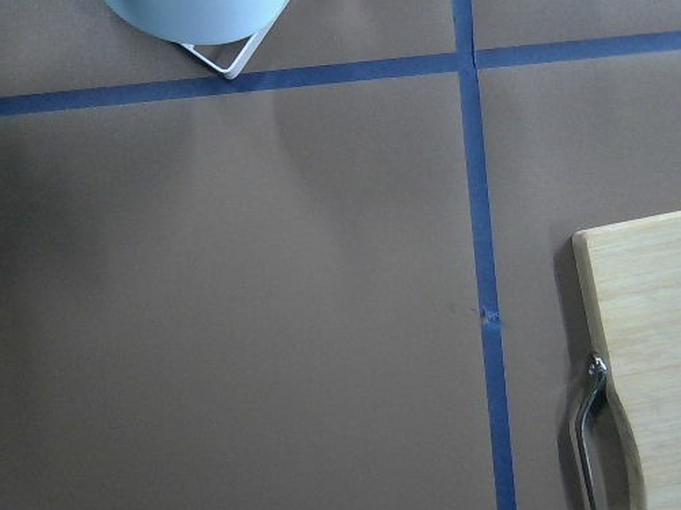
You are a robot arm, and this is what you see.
The camera depth at the surface at 541,259 is thirty-two centimetres.
The surface at 269,449 has a depth from the camera of thirty-two centimetres.
The camera is separated from the surface at 437,457 by thirty-two centimetres.
